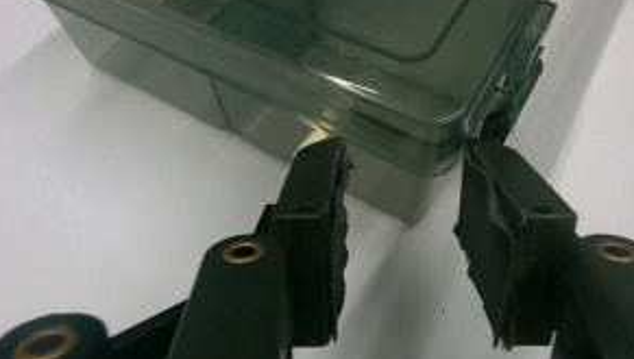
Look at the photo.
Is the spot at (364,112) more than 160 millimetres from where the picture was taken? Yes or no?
No

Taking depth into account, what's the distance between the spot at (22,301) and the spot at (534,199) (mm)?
The distance separating the spot at (22,301) and the spot at (534,199) is roughly 128 millimetres.

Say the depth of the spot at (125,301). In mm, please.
The camera is separated from the spot at (125,301) by 128 millimetres.

